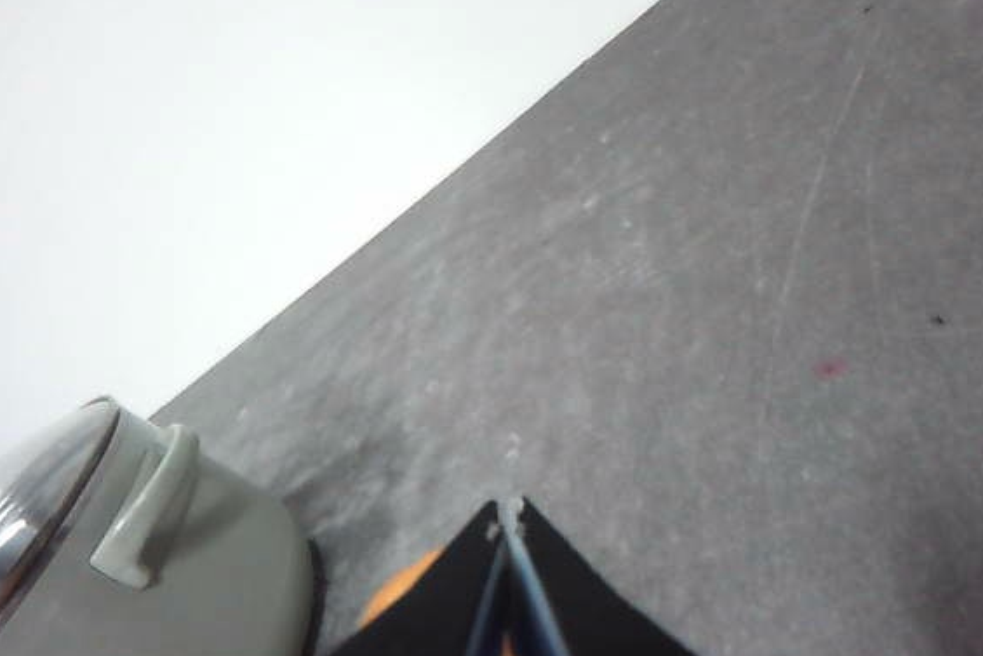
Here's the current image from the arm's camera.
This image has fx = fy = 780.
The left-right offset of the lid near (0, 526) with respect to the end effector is 28 centimeters left.
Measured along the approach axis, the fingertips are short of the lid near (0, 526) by 26 centimeters.
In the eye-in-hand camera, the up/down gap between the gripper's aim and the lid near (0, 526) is 17 centimeters down.
